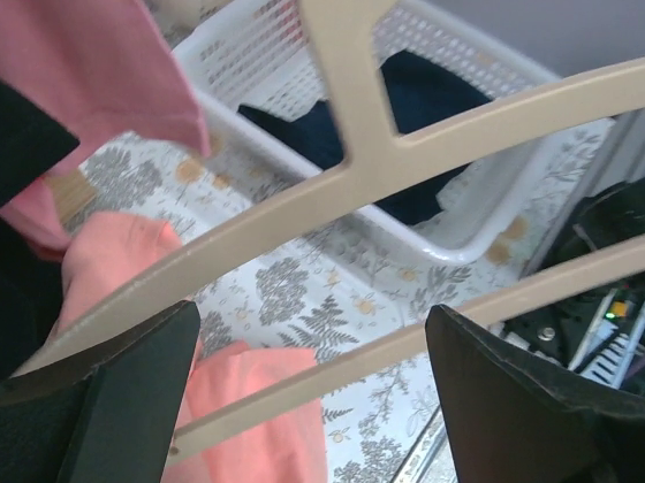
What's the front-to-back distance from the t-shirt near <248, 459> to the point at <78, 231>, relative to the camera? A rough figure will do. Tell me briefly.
The gap is 0.08 m.
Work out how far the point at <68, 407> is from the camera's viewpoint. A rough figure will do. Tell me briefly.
0.07 m from the camera.
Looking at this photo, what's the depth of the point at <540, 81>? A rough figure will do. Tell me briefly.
The camera is 0.47 m from the point at <540, 81>.
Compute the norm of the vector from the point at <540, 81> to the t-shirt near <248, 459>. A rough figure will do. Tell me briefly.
It's about 0.46 m.
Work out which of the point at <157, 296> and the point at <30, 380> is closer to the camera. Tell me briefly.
It's the point at <30, 380>.
